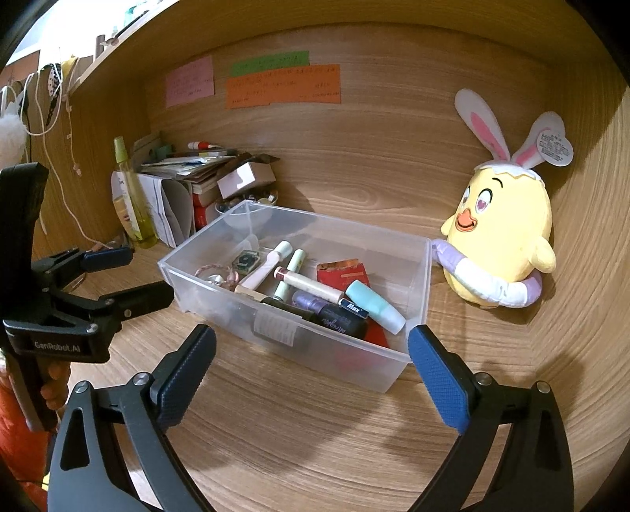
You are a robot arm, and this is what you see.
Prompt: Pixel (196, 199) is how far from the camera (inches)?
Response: 14.5 in.

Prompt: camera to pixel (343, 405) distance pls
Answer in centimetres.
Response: 18.3 cm.

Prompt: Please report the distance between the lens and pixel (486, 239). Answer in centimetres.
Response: 20.1 cm.

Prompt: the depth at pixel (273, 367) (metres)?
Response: 0.217 m.

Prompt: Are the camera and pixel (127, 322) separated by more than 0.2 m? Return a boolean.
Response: True

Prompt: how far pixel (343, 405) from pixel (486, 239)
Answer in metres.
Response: 0.212 m.

